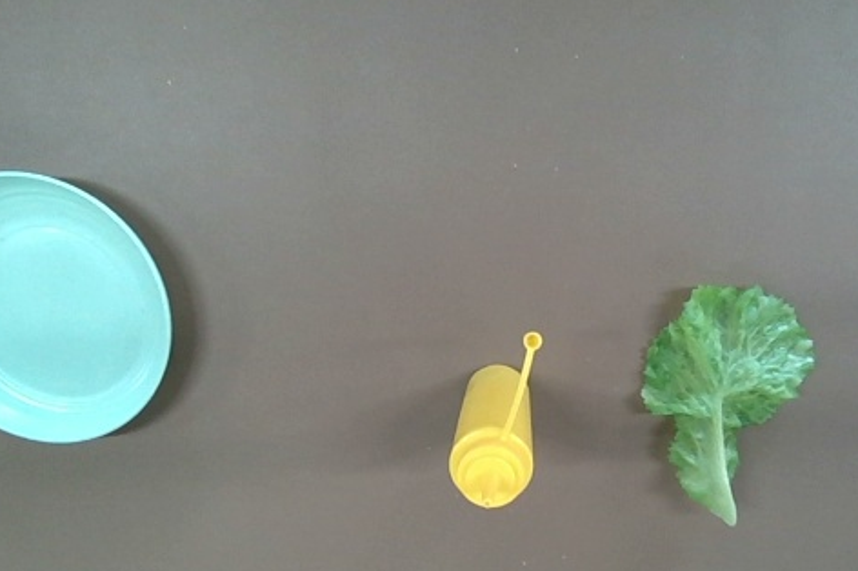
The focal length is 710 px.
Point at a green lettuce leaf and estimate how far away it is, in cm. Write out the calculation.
Location: (718, 379)
Endpoints: (675, 468), (763, 290)
Span in pixels = √((763 - 675)² + (468 - 290)²) = 199 px
Actual span ≈ 14.3 cm
Depth = focal length · actual span / span in pixels = 710 · 14.3 / 199 = 51.0 cm
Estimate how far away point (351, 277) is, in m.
0.514
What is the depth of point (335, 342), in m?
0.529
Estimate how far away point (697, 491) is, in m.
0.514
